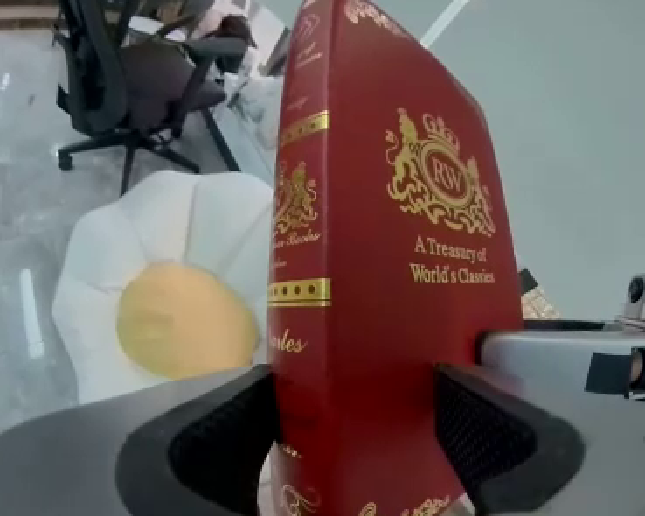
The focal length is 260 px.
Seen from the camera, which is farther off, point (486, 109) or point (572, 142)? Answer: point (486, 109)
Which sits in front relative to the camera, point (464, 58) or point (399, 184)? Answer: point (399, 184)
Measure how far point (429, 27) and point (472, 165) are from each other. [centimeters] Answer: 96cm
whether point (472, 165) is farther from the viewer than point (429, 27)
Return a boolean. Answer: false
